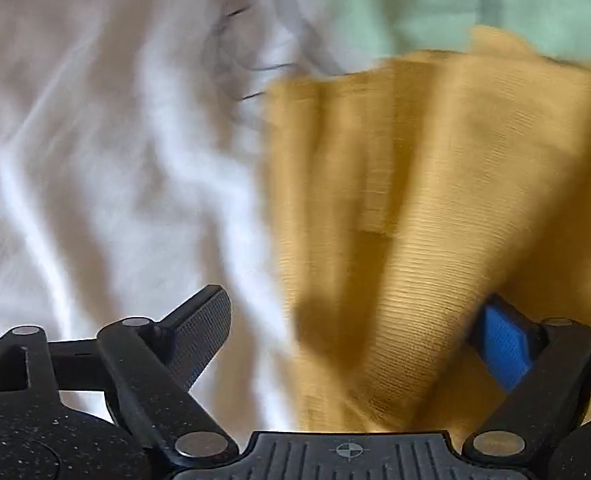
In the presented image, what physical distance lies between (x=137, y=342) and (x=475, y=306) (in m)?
0.09

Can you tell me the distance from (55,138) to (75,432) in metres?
0.20

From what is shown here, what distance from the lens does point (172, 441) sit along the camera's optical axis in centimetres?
6.7

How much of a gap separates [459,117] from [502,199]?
3.6 cm

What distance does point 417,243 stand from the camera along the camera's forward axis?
14.4cm

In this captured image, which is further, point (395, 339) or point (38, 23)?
point (38, 23)

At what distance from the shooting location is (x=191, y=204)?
20.5cm

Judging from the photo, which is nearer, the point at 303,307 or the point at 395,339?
the point at 395,339

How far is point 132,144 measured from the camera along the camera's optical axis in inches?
8.78

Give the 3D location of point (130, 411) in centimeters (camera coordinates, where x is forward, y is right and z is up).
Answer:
(7.6, -2.7, -2.8)

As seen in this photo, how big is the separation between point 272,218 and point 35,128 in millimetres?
135

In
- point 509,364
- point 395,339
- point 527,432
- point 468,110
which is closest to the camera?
point 527,432

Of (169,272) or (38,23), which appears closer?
(169,272)

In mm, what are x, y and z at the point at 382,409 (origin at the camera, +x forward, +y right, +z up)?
(136, 24, -49)

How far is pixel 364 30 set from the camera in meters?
0.26

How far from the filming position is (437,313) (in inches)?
5.27

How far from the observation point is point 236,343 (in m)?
0.18

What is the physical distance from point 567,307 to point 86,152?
210 millimetres

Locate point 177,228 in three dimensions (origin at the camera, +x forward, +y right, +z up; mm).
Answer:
(200, -48, 4)

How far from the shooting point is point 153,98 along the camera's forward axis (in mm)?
236

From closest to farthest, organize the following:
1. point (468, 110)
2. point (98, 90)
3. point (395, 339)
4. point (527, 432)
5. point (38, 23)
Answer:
point (527, 432) → point (395, 339) → point (468, 110) → point (98, 90) → point (38, 23)

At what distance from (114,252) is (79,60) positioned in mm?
126

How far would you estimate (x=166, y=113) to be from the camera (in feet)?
0.76
